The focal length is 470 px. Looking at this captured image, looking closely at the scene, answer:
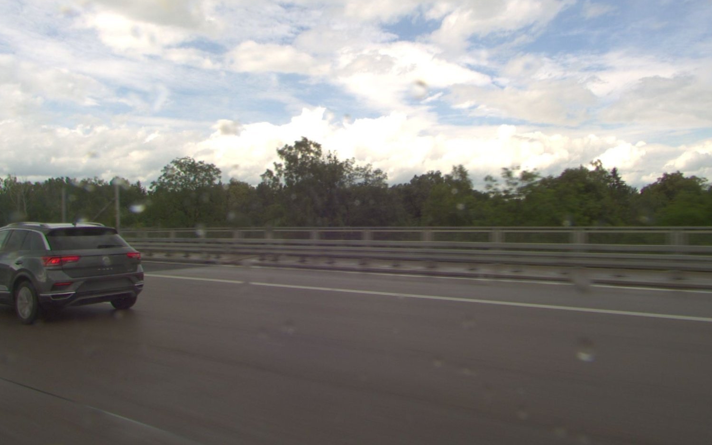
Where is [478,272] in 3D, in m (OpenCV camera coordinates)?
(3.67, 1.46, 14.16)

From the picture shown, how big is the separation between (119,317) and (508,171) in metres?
38.1

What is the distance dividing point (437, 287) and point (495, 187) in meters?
32.5

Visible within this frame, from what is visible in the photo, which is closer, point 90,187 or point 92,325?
point 92,325

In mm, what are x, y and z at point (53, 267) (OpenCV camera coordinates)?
(-4397, 622, 6633)

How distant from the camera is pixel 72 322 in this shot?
6369 millimetres

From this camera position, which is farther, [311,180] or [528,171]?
[311,180]

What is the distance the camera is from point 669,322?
7.52 metres

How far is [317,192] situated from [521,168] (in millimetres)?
27474

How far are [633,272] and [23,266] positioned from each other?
1452 centimetres

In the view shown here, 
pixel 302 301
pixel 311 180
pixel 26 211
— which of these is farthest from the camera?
pixel 311 180

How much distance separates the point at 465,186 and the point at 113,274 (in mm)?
52271

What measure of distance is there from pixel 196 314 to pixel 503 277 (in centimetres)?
901

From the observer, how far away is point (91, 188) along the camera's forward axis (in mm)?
29115

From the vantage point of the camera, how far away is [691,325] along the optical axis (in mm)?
7254

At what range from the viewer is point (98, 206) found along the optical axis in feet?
94.5

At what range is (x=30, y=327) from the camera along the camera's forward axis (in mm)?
6667

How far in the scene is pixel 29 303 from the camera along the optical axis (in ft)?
23.0

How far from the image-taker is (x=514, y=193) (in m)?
41.6

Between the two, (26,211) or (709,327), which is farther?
(26,211)

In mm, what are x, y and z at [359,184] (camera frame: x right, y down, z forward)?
(481, -5929, 74572)

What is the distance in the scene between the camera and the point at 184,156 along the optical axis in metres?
72.0

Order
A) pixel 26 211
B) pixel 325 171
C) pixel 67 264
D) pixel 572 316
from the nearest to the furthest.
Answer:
1. pixel 67 264
2. pixel 572 316
3. pixel 26 211
4. pixel 325 171
